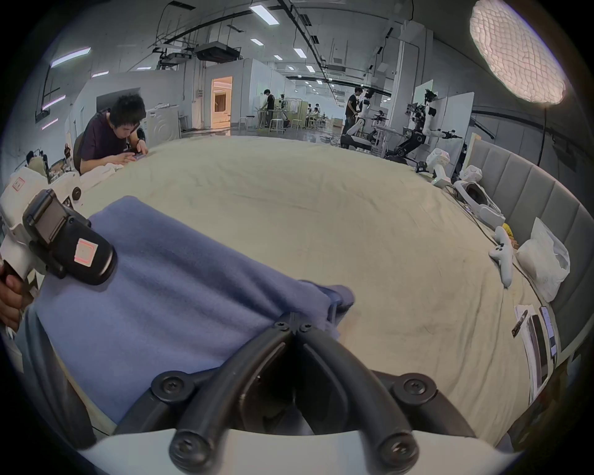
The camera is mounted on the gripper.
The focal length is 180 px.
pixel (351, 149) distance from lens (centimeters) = 338.0
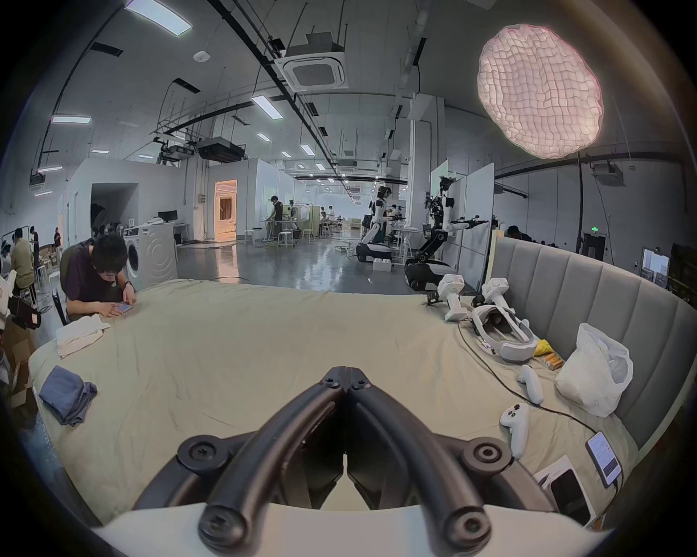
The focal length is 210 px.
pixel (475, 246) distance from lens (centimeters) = 258.0
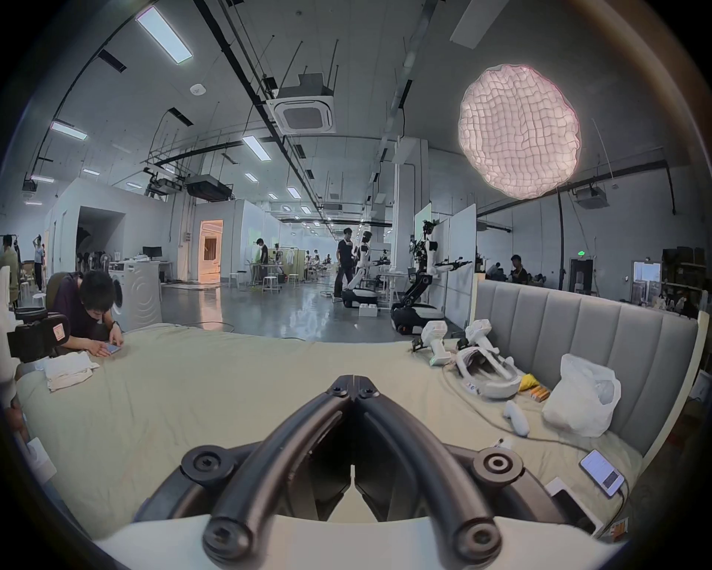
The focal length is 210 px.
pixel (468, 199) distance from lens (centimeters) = 637.6
